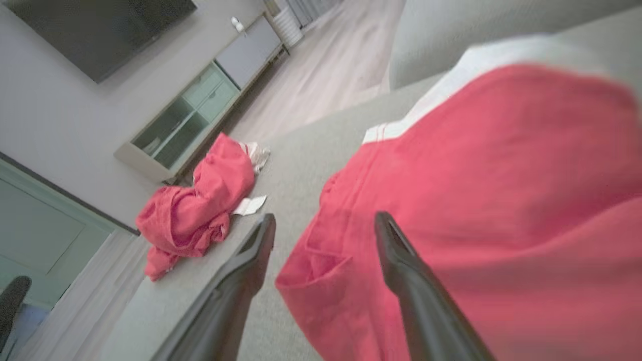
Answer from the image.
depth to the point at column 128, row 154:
5.6 feet.
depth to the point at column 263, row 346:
0.6 feet.
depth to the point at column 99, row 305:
5.0 feet.
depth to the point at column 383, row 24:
5.4 feet.
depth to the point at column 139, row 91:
6.4 feet.
